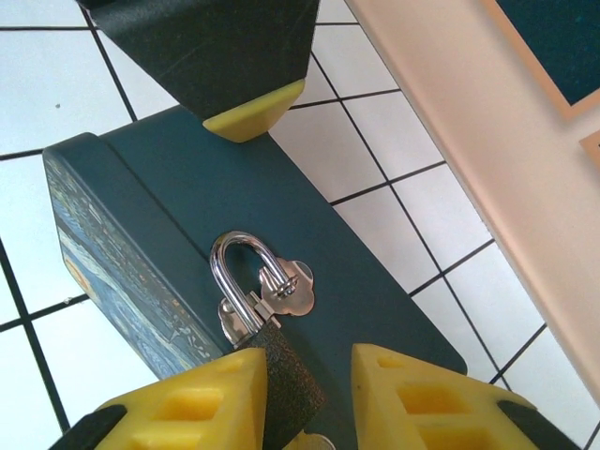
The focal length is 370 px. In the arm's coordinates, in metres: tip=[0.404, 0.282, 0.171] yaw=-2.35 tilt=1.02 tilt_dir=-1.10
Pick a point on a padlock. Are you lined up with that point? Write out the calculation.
Padlock: at (291, 375)
Where the gripper would land if lowered straight down: (282, 372)
Gap right in the image ≈ 0.002 m
Gap up in the image ≈ -0.001 m
Image right, in the arm's axes = (cos(yaw), sin(yaw)) = (cos(-2.35), sin(-2.35)) = (-0.703, -0.711)
Image up, in the arm's axes = (-sin(yaw), cos(yaw)) = (0.711, -0.703)
Move = gap right · image right + gap up · image up = 0.002 · (-0.703, -0.711) + (-0.001) · (0.711, -0.703) = (-0.002, -0.001) m
Goal = tip + move = (0.404, 0.282) + (-0.002, -0.001) = (0.402, 0.281) m
Length of the move = √((-0.002)² + (-0.001)²) = 0.002 m
Lined up (within 0.02 m)? 0.002 < 0.02, so yes
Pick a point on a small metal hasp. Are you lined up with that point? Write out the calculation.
Small metal hasp: at (291, 292)
Where the gripper would land if lowered straight down: (282, 372)
Gap right in the image ≈ 0.007 m
Gap up in the image ≈ 0.028 m
Image right, in the arm's axes = (cos(yaw), sin(yaw)) = (cos(-2.35), sin(-2.35)) = (-0.703, -0.711)
Image up, in the arm's axes = (-sin(yaw), cos(yaw)) = (0.711, -0.703)
Move = gap right · image right + gap up · image up = 0.007 · (-0.703, -0.711) + 0.028 · (0.711, -0.703) = (0.015, -0.025) m
Goal = tip + move = (0.404, 0.282) + (0.015, -0.025) = (0.419, 0.257) m
Length of the move = √(0.015² + (-0.025)²) = 0.029 m
Lined up (within 0.02 m)? 0.029 ≥ 0.02, so no
